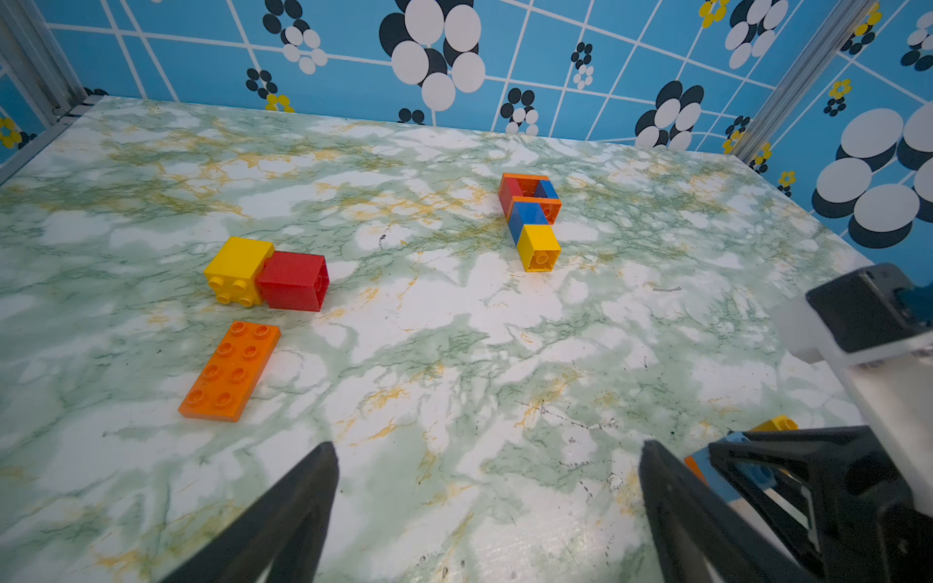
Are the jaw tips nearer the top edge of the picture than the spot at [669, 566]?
yes

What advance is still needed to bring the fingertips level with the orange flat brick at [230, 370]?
around 0.109 m

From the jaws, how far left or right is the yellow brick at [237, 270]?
left by 0.188 m

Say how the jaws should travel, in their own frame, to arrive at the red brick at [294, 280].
left by 0.147 m; down by 0.032 m; forward by 0.165 m

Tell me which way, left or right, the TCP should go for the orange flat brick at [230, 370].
left

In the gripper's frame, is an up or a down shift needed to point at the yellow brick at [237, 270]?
down

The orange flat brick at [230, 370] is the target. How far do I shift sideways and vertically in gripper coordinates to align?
left by 0.172 m; down by 0.068 m

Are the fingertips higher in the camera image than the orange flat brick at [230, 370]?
no

